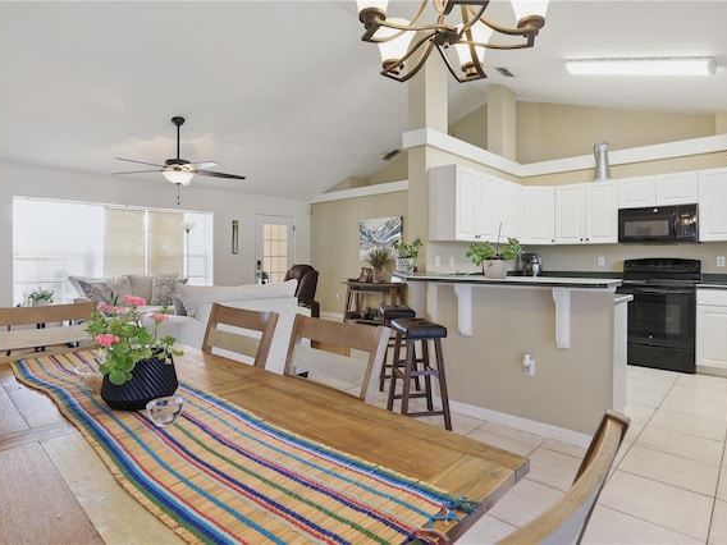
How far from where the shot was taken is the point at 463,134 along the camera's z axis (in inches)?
275

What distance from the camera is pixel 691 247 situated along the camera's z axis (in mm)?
4643

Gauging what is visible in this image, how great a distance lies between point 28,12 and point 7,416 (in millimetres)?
3795

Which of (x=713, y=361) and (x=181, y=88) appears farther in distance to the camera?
(x=181, y=88)

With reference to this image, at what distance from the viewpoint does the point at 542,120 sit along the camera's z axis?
19.4ft

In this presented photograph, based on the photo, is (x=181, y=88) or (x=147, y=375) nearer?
(x=147, y=375)

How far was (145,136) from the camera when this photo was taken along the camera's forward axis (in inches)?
214

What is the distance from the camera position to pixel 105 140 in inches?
210

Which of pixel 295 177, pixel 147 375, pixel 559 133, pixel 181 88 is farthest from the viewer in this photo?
pixel 295 177

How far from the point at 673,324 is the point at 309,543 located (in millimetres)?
4857

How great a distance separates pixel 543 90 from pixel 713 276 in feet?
9.60

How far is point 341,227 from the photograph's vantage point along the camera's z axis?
829 centimetres

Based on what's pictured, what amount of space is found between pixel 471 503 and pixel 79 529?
0.64 m

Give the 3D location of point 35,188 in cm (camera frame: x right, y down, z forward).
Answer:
(-429, -110, 559)

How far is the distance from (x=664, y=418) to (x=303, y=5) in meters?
4.65

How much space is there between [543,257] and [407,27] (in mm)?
4715

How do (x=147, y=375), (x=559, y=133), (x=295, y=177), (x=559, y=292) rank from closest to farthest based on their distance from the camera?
(x=147, y=375) < (x=559, y=292) < (x=559, y=133) < (x=295, y=177)

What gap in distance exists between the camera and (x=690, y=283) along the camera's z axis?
420 centimetres

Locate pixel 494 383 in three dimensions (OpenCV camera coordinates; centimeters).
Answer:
(96, 81, 301)

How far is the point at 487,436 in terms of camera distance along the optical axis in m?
2.72

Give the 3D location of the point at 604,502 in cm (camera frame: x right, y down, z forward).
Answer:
(118, 112, 198)

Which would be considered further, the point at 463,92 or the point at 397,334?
the point at 463,92

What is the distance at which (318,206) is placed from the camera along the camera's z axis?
8.76 meters
